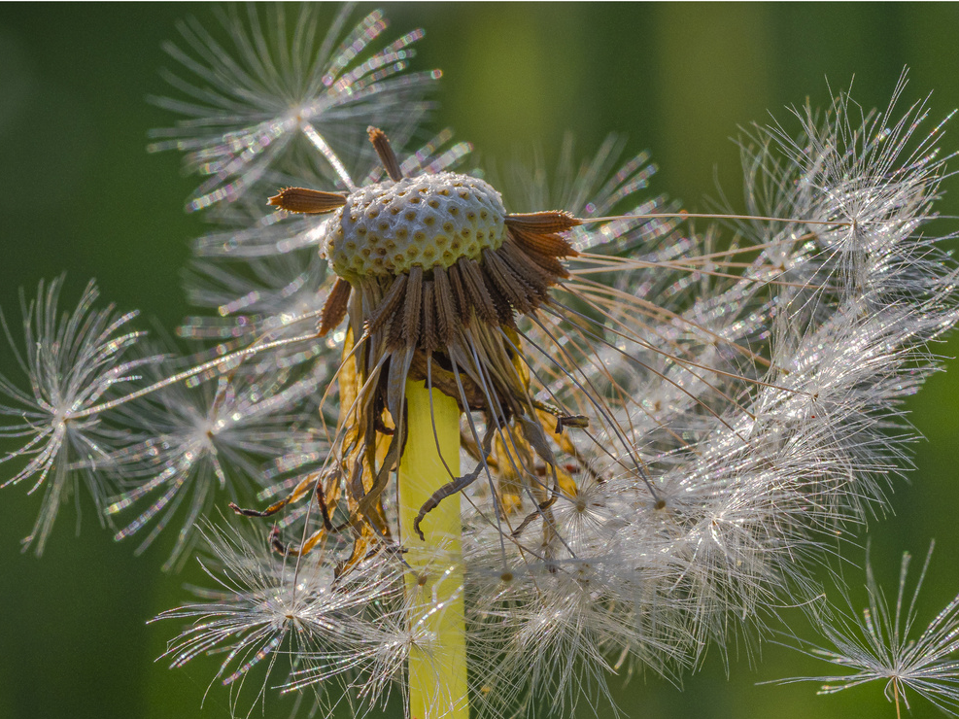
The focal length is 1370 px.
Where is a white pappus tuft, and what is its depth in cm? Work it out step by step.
Location: (54, 395)
Opposite edges: (37, 554), (63, 278)
Size in the image = √((63 − 37)² + (554 − 278)²) = 277 px
True size ≈ 1.2 cm
Depth = focal length × true size ÷ size in the image = 1370 × 1.2 ÷ 277 = 5.9 cm
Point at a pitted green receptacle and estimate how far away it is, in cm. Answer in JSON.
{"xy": [414, 224], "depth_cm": 4.7}
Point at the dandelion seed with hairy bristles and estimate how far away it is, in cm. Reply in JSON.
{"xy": [925, 672], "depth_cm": 5.5}
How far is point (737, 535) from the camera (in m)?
0.055
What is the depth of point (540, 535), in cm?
5.3
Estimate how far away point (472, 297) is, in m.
0.049
